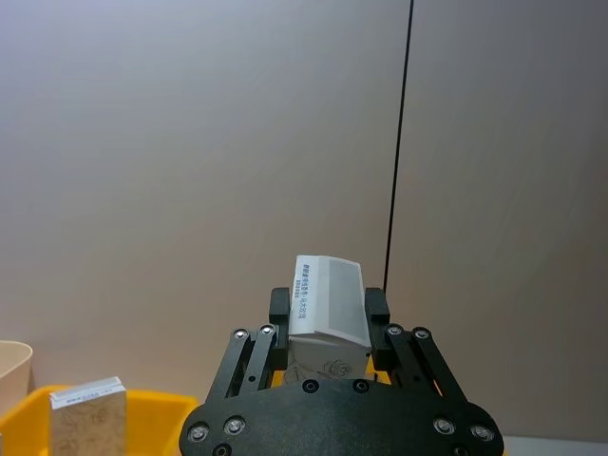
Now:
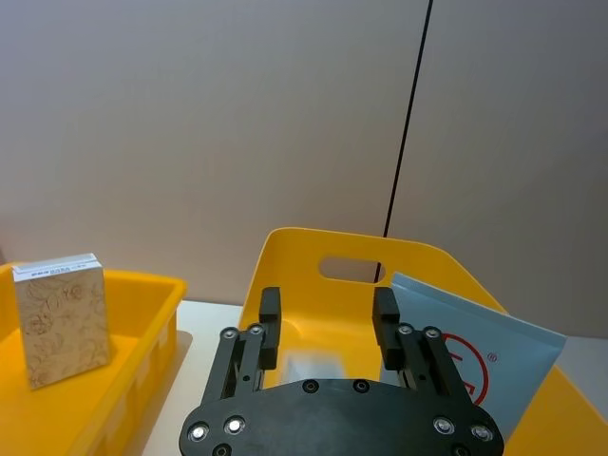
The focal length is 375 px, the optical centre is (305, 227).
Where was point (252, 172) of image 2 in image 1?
[257, 294]
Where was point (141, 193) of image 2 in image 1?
[160, 315]
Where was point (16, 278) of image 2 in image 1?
[54, 406]
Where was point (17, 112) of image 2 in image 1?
[63, 252]
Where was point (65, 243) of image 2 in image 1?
[90, 363]
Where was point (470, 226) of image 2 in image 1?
[457, 334]
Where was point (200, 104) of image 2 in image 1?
[213, 240]
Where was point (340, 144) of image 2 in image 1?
hidden
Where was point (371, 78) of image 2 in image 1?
[355, 212]
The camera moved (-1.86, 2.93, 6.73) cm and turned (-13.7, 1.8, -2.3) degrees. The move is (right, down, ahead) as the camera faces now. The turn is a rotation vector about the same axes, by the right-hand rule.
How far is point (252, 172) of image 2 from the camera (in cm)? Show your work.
In image 1: (257, 294)
Lens distortion: small
With the camera's turn undone = (257, 294) rotated by (13.7, -1.8, 2.3) degrees = (245, 202)
Parallax in y = 202 − 172 = 30 px
Pixels from centre = 202 − 227 = -25 px
Depth = (focal length × move down − pixels from centre × move ahead) / parallax = (375 × 2.93 − (-25) × 6.73) / 30 = (1098.75 − (-168.25)) / 30 = 1267 / 30 = 42.2 cm
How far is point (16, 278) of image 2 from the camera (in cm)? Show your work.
In image 1: (54, 406)
Lens distortion: small
With the camera's turn undone = (54, 406) rotated by (13.7, -1.8, 2.3) degrees = (52, 298)
Parallax in x = 52 − 16 = 36 px
Pixels from centre = 52 − 305 = -253 px
Depth = (focal length × move right − pixels from centre × move ahead) / parallax = (375 × (-1.86) − (-253) × 6.73) / 36 = (-697.5 − (-1702.69)) / 36 = 1005.19 / 36 = 27.9 cm
